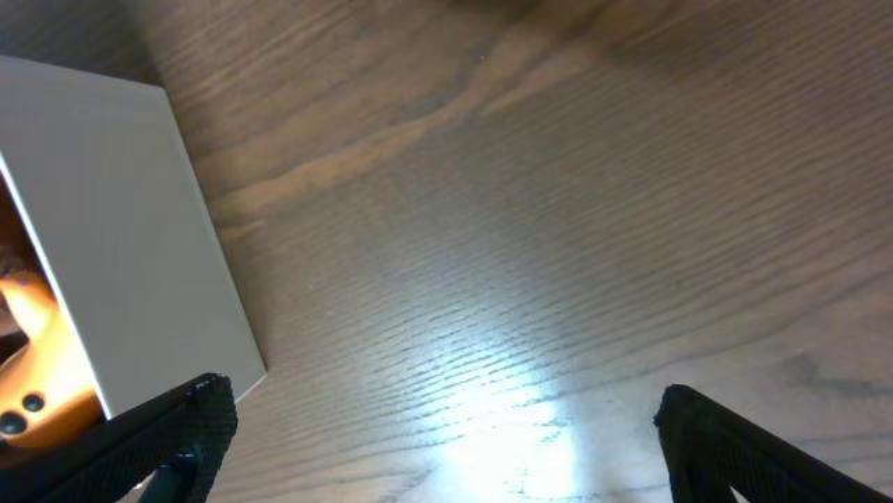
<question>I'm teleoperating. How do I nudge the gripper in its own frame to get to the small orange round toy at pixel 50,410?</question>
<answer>209 mm to the left; 105 mm down; 108 mm forward.</answer>
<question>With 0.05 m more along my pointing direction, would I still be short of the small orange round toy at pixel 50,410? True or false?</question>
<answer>True.</answer>
